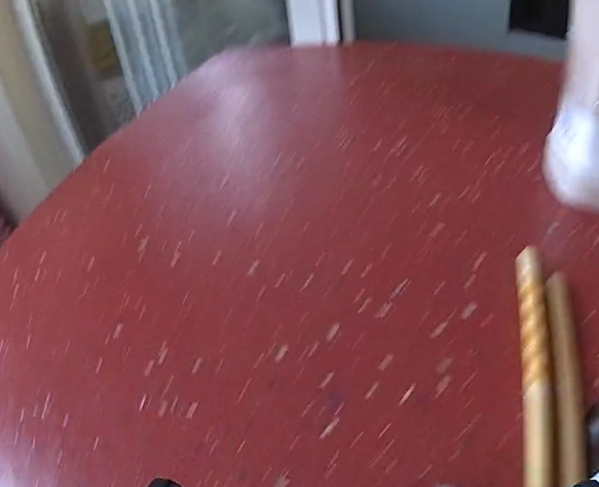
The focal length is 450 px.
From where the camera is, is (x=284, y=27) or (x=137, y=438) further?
(x=284, y=27)

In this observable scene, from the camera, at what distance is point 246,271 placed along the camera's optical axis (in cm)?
23.4

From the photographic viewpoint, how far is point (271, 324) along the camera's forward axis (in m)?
0.203

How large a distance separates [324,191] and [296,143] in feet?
0.239

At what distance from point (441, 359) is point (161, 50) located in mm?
730

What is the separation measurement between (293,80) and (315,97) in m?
0.064

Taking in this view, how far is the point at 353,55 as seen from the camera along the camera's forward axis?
50.4cm

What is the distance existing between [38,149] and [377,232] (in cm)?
99.2

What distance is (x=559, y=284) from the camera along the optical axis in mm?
190

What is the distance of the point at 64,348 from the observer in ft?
0.719

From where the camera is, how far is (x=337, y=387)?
6.75 inches

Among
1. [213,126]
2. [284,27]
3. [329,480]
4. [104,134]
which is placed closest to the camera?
[329,480]

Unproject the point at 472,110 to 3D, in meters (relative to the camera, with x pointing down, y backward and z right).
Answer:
(-0.117, -0.349, 0.137)

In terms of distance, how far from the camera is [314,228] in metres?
0.251

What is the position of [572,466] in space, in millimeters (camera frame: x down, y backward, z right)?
(76, -124, 96)

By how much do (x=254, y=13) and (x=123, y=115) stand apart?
0.373 meters

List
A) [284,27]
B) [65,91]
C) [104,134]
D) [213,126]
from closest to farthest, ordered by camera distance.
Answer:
[213,126] < [284,27] < [65,91] < [104,134]

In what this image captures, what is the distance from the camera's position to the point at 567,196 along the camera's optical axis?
0.235 m

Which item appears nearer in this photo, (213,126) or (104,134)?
(213,126)

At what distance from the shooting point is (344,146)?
1.049ft

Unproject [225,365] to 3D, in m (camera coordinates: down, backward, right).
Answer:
(0.051, -0.190, -0.033)

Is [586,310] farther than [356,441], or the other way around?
[586,310]

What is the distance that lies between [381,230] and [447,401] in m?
0.108
